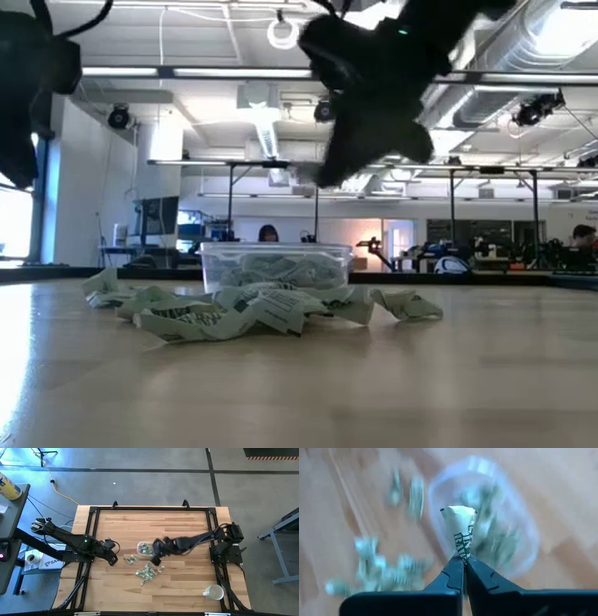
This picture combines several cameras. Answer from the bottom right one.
how far left or right do the fingers have to go to be in line with the bin at <495, 527>
Answer:
Right 5.1 cm.
The bin at <495, 527> — how far ahead of the fingertips along the approach axis?
Answer:
10.1 cm.
